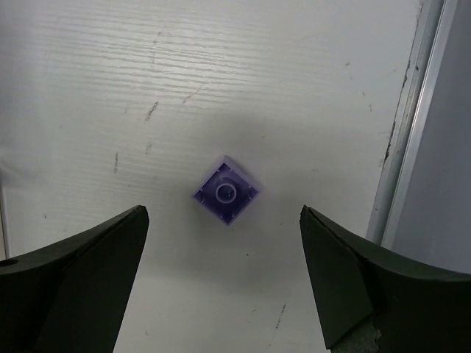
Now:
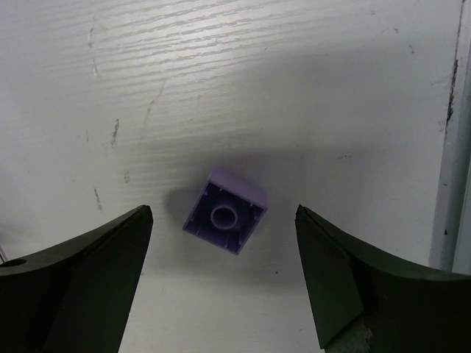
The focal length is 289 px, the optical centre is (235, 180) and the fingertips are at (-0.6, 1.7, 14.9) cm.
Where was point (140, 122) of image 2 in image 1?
[174, 109]
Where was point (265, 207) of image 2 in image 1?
[259, 190]
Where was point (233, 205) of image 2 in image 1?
[235, 185]
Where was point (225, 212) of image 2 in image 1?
[227, 189]
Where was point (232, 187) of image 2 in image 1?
[238, 171]
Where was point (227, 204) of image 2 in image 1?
[230, 183]
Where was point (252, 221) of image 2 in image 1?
[245, 200]
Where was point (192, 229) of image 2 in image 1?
[199, 198]
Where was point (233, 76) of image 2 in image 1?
[253, 94]
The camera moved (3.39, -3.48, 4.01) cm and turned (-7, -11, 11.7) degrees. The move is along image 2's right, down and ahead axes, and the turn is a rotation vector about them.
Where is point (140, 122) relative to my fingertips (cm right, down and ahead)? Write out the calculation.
Match in image 1: (174, 109)
Lens distortion: small
Without the rotation = (174, 109) rotated by (7, 11, -11.7) degrees = (212, 81)
Disparity in x = 212 - 140 = 72 px
Pixels from centre = 212 - 235 = -23 px
Depth = (focal length * move right - pixels from centre * move ahead) / disparity = (289 * 3.39 - (-23) * 4.01) / 72 = (979.71 - (-92.23)) / 72 = 1071.94 / 72 = 14.9 cm
Right of the camera = (x - centre x) * depth / focal length = (140 - 235) * 14.9 / 289 = -4.9 cm
Down from the camera = (y - centre y) * depth / focal length = (122 - 180) * 14.9 / 289 = -3.0 cm
Offset = (right, down, depth) - fingertips = (-4.9, -3.0, 14.9) - (-0.6, 1.7, 14.9) = (-4.3, -4.7, 0.0) cm
Between the fingers? no
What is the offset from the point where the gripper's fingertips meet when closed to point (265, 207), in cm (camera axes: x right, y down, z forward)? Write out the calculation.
Match in image 1: (259, 190)
Lens distortion: small
Without the rotation = (259, 190) rotated by (7, 11, -11.7) degrees = (314, 143)
Disparity in y = 143 - 207 = -64 px
Pixels from centre = 143 - 180 = -37 px
Depth = (focal length * move down - pixels from centre * move ahead) / disparity = (289 * (-3.48) - (-37) * 4.01) / (-64) = (-1005.72 - (-148.37)) / (-64) = -857.35 / (-64) = 13.4 cm
Right of the camera = (x - centre x) * depth / focal length = (265 - 235) * 13.4 / 289 = 1.4 cm
Down from the camera = (y - centre y) * depth / focal length = (207 - 180) * 13.4 / 289 = 1.3 cm
Offset = (right, down, depth) - fingertips = (1.4, 1.3, 13.4) - (-0.6, 1.7, 14.9) = (2.0, -0.4, -1.5) cm
Between the fingers? maybe
